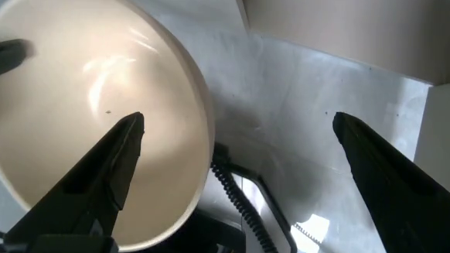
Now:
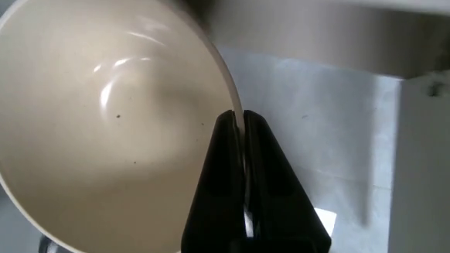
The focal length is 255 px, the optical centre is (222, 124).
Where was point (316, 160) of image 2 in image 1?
[332, 157]
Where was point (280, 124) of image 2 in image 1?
[301, 118]
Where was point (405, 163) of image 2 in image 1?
[427, 166]
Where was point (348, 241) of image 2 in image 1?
[352, 243]
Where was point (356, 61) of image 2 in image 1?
[390, 62]
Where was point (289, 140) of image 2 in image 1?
[308, 134]
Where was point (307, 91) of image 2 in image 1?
[332, 88]
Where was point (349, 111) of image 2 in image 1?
[371, 113]
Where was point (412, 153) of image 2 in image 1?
[437, 157]
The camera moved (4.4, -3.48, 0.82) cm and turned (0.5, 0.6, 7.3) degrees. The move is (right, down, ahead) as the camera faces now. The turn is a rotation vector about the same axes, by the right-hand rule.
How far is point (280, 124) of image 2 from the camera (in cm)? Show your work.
Same point in image 1: (301, 118)
Lens distortion: small
Without the rotation = (301, 118) rotated by (-0.5, -0.6, -7.3) degrees = (297, 110)
Parallax in x = 297 - 280 = 17 px
Pixels from centre = 297 - 222 = 75 px
Depth = (focal length × move right - pixels from centre × move ahead) / parallax = (255 × 4.4 - 75 × 0.82) / 17 = (1122 - 61.5) / 17 = 1060.5 / 17 = 62.4 cm
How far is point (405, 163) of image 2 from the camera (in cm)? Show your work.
Same point in image 1: (427, 166)
Lens distortion: small
Without the rotation = (427, 166) rotated by (-0.5, -0.6, -7.3) degrees = (427, 142)
Parallax in x = 427 - 405 = 22 px
Pixels from centre = 427 - 222 = 205 px
Depth = (focal length × move right - pixels from centre × move ahead) / parallax = (255 × 4.4 - 205 × 0.82) / 22 = (1122 - 168.1) / 22 = 953.9 / 22 = 43.4 cm
